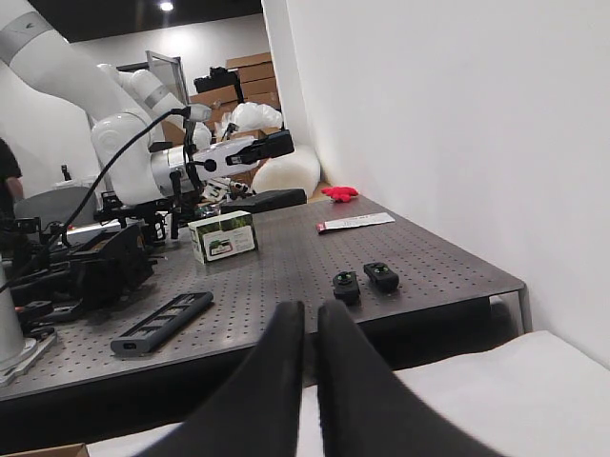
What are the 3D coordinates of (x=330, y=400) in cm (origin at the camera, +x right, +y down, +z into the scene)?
(0.4, 3.7, 9.1)

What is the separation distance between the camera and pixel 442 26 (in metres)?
0.809

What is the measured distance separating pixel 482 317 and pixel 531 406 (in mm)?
194

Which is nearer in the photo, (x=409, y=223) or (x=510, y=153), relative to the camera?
(x=510, y=153)

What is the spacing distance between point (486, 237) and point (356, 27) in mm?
806

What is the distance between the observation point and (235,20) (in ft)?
19.543

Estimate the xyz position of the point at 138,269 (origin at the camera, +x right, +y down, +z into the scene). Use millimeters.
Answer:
(-395, 144, 1082)

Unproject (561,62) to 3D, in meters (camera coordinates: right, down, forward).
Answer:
(0.275, -0.159, 0.515)

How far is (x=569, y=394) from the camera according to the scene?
502 millimetres

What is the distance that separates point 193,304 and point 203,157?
0.252 metres

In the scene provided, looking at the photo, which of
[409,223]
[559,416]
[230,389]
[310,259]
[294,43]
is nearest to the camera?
[230,389]

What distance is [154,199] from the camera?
32.65 inches

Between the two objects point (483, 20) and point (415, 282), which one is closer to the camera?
point (483, 20)

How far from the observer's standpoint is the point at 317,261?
1.027m

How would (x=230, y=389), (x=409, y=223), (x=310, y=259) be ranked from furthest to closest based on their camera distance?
(x=409, y=223) → (x=310, y=259) → (x=230, y=389)

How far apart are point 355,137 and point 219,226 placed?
0.715m

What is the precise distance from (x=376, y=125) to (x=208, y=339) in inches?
34.65

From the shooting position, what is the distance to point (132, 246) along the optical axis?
107.9 centimetres

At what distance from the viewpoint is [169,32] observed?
591.4 centimetres

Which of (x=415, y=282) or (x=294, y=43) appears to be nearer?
(x=415, y=282)

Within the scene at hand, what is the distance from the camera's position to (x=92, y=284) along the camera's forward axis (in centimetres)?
92.8

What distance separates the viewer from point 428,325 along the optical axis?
67.4cm

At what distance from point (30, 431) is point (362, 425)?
716 millimetres
